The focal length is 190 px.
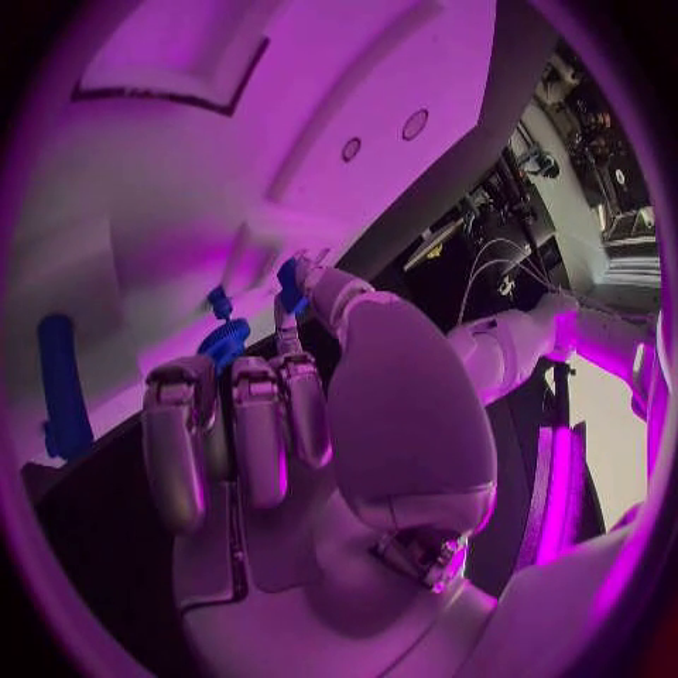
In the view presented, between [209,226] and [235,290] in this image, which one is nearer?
[209,226]

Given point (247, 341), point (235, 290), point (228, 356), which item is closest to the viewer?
point (235, 290)

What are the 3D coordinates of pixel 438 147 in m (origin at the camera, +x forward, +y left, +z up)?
(0.131, -0.101, 0.147)

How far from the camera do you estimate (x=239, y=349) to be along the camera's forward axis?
0.629 ft

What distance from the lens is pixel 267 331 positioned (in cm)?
30.3

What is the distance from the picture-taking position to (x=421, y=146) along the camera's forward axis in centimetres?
11.5

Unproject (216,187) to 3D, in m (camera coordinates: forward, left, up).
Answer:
(0.061, 0.049, 0.051)

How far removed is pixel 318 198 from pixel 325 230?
4.1cm

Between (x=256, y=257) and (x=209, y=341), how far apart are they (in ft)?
0.305

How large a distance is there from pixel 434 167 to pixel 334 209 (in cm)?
14.8

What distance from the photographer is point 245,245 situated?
0.100 metres

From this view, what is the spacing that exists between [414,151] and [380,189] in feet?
0.133

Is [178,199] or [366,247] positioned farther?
[366,247]

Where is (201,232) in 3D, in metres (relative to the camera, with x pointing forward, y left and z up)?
(0.073, 0.064, 0.041)

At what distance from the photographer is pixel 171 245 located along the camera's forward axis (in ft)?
0.212

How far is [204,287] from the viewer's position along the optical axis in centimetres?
10.6

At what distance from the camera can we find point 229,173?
0.060 metres

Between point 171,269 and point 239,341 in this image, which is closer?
point 171,269

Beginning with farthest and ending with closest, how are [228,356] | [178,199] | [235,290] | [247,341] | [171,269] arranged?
[247,341], [228,356], [235,290], [171,269], [178,199]

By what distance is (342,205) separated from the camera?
0.436 feet

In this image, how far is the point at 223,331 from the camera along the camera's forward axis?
0.549 ft

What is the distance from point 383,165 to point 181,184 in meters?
0.127

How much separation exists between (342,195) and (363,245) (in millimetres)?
156
